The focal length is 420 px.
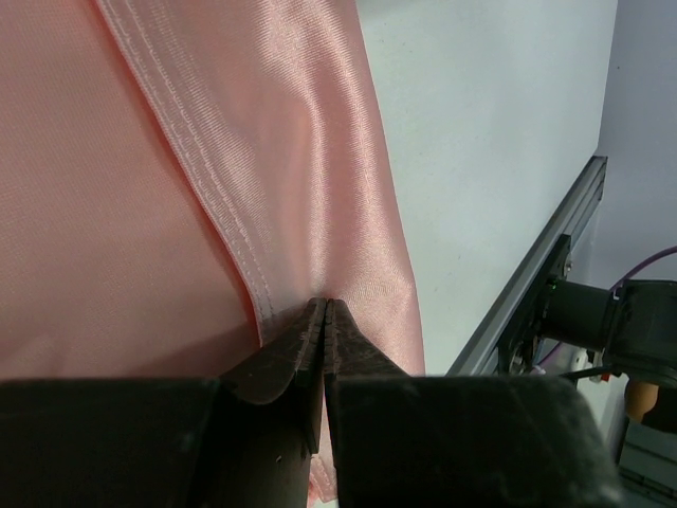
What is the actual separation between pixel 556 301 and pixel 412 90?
31.8 cm

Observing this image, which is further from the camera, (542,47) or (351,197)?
(542,47)

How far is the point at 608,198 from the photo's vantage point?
24.25 inches

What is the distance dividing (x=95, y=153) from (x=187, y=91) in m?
0.03

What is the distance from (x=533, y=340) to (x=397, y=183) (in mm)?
306

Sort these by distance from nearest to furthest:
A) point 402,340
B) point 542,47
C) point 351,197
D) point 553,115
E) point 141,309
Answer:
point 141,309, point 351,197, point 402,340, point 542,47, point 553,115

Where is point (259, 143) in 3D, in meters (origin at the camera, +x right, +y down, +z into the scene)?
(-0.023, -0.033, 0.116)

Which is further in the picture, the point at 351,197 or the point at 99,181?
the point at 351,197

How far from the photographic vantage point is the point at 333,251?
0.484 ft

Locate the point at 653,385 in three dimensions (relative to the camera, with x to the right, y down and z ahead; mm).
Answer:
(266, 108, 350)

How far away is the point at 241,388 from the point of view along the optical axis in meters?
0.07

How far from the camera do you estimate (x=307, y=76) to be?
124mm

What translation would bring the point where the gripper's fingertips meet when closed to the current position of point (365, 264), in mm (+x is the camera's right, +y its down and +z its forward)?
(15, -15, 8)

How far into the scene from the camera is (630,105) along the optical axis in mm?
538

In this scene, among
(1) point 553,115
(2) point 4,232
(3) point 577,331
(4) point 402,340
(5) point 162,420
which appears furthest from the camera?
(3) point 577,331

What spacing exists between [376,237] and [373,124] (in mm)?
41

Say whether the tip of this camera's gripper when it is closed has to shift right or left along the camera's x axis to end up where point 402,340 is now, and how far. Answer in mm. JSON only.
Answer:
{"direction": "right", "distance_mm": 34}

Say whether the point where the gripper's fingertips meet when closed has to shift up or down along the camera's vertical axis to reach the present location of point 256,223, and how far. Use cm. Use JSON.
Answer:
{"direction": "up", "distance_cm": 2.7}

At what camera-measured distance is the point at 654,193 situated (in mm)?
578

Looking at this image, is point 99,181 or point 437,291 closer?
point 99,181

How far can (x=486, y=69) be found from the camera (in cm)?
22.9

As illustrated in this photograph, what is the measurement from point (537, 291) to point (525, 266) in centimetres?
4.4

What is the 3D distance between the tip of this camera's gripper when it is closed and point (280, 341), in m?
0.05

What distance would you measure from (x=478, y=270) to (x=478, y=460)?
0.27 m

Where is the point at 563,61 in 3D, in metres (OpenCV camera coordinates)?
(0.187, -0.167, 0.345)

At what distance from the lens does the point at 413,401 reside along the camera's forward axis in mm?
33

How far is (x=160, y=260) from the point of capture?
4.02 inches
